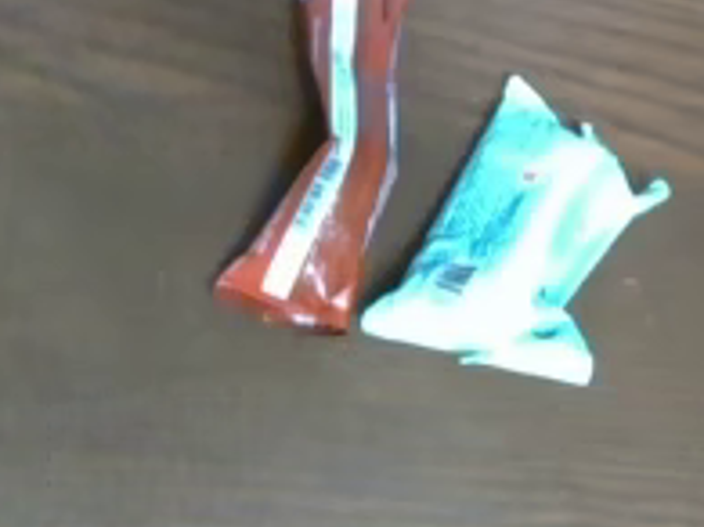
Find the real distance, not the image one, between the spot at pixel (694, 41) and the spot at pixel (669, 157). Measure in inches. 2.4in or so.
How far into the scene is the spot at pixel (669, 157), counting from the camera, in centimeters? Around 50.5cm.
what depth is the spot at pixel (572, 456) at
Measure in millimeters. That's 457mm.
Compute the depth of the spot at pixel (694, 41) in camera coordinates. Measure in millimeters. It's about 526mm away.
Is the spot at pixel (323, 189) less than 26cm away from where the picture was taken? no
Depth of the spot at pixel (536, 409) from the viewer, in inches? Approximately 18.1in.
